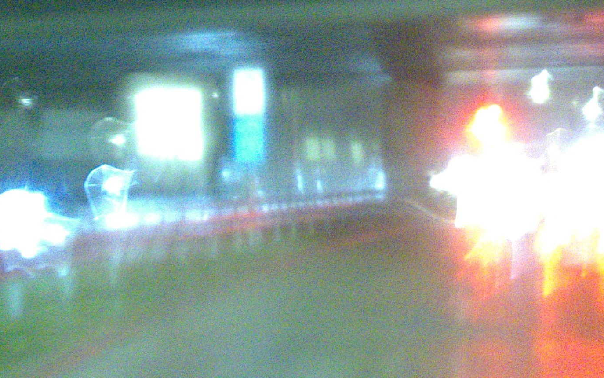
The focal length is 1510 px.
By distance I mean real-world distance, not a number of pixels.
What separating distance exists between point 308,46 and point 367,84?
136 centimetres

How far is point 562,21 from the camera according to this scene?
33907mm

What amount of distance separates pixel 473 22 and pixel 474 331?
17854 mm

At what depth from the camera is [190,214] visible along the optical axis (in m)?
29.5

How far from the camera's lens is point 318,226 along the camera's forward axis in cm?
2955

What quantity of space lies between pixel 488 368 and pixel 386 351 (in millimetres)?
1078

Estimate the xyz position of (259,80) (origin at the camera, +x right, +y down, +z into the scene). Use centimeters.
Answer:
(-83, -210, 2949)

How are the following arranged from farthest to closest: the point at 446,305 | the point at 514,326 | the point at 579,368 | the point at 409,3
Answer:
the point at 409,3, the point at 446,305, the point at 514,326, the point at 579,368

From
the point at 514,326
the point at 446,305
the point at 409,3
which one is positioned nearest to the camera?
the point at 514,326

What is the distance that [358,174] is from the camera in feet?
96.9

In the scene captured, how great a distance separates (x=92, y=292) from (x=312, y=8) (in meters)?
17.2

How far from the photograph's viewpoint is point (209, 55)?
2945 centimetres

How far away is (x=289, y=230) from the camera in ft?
96.9

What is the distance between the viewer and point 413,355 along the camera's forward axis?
13.8 metres

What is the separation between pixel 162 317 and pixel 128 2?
2140 cm

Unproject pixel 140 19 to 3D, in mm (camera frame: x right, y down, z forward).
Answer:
(-3915, -4065, 36391)

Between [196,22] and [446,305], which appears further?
[196,22]

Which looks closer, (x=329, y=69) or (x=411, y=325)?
(x=411, y=325)

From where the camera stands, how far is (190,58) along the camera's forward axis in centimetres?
2954

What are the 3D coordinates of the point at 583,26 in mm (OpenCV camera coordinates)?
(6330, -3626, 34004)

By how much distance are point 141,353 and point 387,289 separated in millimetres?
7435

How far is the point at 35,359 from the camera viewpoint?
11952 mm

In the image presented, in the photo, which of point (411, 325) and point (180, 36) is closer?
point (411, 325)
